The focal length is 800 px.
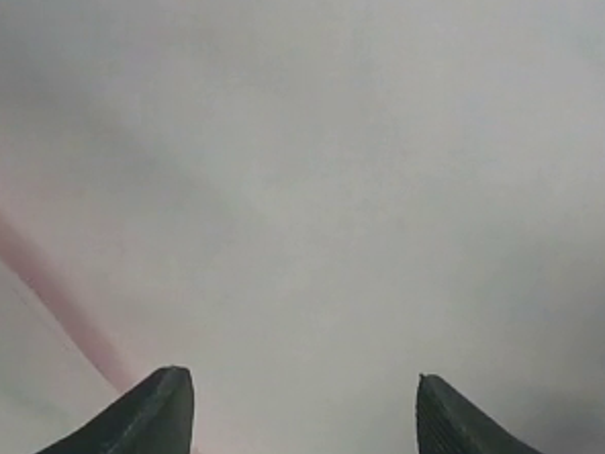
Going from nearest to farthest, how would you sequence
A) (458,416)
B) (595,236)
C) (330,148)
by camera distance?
(458,416)
(330,148)
(595,236)

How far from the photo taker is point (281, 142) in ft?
0.707

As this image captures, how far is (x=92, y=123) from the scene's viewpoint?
20.0 centimetres

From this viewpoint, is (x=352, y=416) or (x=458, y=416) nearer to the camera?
(x=458, y=416)

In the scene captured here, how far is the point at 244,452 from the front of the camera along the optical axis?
257 mm

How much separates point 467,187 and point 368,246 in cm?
3.3

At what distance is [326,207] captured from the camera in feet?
0.745

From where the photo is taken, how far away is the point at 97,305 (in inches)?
8.73

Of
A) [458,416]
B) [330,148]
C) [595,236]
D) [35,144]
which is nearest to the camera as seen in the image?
[458,416]

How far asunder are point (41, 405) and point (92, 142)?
0.082 m

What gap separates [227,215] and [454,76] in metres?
0.072

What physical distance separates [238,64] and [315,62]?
2.0cm

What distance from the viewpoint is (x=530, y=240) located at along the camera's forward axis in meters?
0.251

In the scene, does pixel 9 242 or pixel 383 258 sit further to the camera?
pixel 383 258

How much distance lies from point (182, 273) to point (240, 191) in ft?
0.093

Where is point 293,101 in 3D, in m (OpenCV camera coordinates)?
(-0.002, -0.032, 0.211)

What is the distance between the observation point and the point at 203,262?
0.737ft

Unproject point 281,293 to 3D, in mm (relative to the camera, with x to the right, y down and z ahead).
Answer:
(-6, 20, 235)

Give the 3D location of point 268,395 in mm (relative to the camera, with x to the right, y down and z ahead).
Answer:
(-11, 53, 250)

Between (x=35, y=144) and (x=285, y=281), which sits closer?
(x=35, y=144)

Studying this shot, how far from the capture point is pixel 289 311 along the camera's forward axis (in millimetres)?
239

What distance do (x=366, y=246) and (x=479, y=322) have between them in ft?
0.169

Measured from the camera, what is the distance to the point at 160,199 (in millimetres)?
213
